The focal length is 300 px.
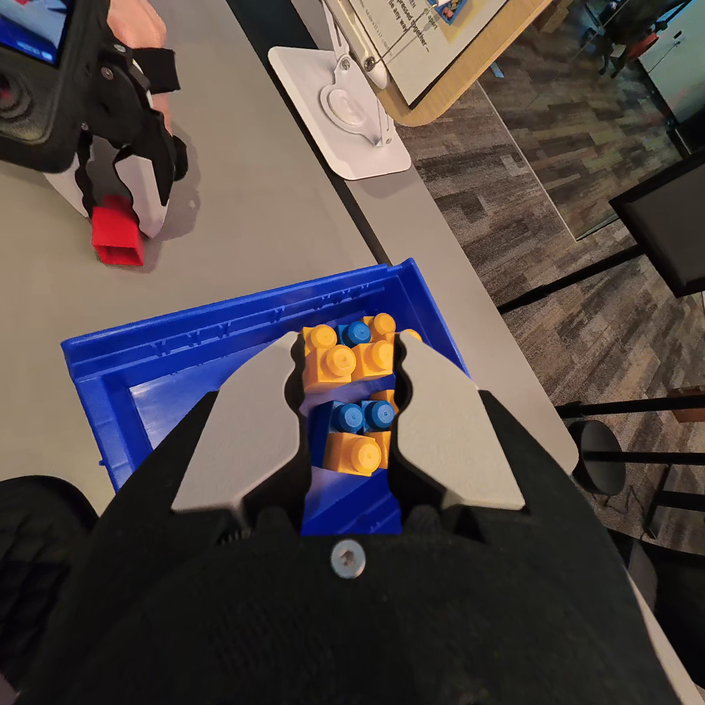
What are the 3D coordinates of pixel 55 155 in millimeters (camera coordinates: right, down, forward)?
(-136, -90, 135)

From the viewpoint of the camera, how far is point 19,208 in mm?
260

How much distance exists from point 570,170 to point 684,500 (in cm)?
256.0

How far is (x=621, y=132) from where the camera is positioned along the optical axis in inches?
135.07

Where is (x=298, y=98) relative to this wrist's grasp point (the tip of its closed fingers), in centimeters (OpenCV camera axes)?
(-7.6, -35.7, 27.9)

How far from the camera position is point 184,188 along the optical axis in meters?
0.327

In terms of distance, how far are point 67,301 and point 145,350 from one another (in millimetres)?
116

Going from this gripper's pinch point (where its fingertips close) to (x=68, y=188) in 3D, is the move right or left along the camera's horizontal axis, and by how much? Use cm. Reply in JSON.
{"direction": "left", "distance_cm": 22.1}

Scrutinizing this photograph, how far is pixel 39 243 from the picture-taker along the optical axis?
260 millimetres

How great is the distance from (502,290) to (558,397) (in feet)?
2.196

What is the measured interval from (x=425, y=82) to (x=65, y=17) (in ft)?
0.897

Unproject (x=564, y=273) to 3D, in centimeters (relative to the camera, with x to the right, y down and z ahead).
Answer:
(146.0, -54.8, 203.7)

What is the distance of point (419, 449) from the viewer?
0.243 feet

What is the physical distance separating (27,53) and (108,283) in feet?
0.615

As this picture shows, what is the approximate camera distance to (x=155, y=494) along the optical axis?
2.51 inches

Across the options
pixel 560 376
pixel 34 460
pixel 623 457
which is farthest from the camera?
pixel 560 376

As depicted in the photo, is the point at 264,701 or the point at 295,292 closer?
the point at 264,701

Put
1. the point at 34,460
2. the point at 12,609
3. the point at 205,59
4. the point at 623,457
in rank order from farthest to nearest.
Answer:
the point at 623,457
the point at 205,59
the point at 34,460
the point at 12,609

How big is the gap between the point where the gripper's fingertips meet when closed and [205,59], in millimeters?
477

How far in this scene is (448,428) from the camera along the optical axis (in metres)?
0.080

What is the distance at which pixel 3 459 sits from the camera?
21.8 cm

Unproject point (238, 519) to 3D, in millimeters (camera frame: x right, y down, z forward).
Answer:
(-24, 35, 63)

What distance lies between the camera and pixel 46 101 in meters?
0.125

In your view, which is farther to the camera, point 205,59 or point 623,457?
point 623,457

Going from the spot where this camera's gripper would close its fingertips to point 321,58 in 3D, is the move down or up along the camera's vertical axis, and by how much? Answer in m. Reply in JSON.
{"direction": "up", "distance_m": 0.458}

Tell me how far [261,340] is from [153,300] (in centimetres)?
10.7
